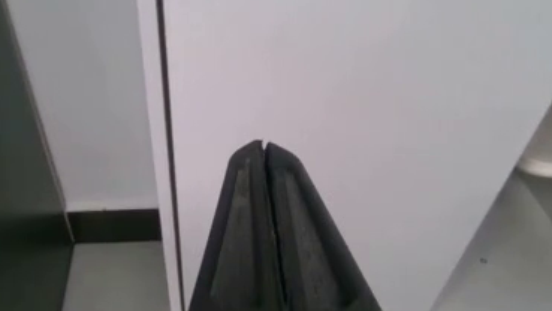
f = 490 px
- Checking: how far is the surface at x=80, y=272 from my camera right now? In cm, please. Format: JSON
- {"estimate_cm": 63.0}
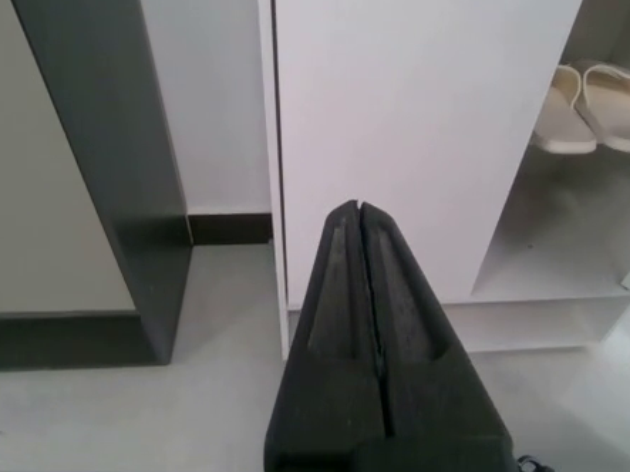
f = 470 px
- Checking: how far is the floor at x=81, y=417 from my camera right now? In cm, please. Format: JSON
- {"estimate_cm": 58.2}
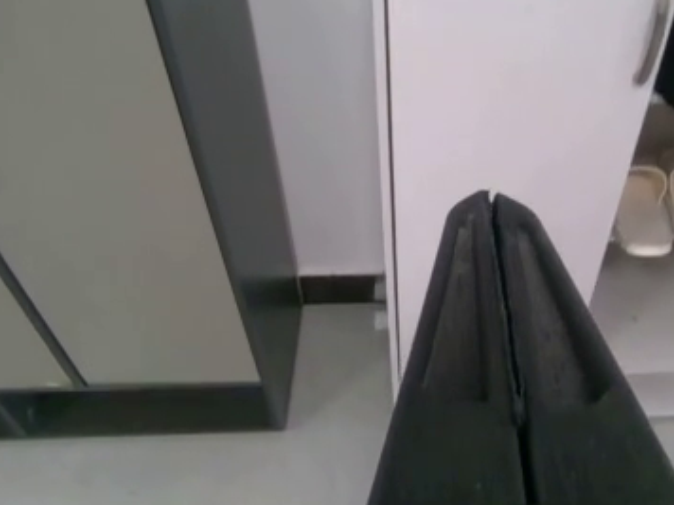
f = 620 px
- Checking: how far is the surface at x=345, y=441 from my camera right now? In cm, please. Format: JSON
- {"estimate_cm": 88.2}
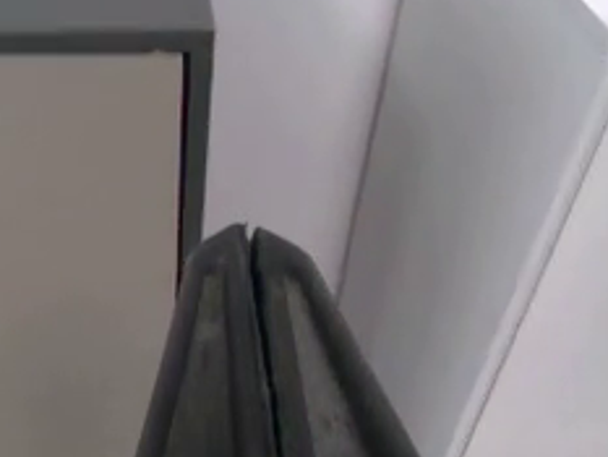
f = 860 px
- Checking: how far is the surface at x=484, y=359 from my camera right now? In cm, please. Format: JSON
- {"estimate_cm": 46.6}
